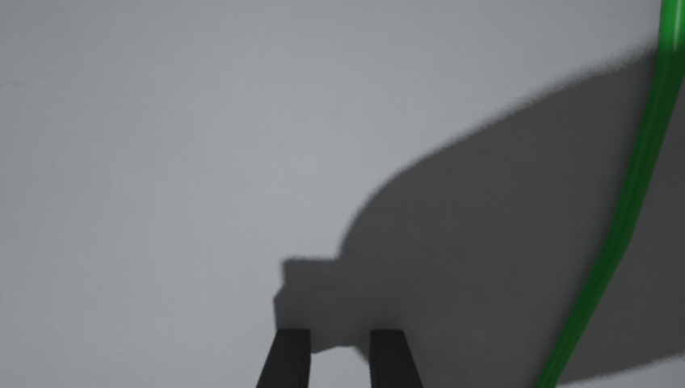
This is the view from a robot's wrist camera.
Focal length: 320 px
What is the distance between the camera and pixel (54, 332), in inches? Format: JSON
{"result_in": 3.9}

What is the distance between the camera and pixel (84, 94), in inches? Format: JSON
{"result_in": 2.8}

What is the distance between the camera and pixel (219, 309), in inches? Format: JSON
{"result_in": 3.7}

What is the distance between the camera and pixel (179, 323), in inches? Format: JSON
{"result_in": 3.8}

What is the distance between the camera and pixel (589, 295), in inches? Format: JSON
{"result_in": 3.3}

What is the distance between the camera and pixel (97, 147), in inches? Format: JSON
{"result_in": 3.0}

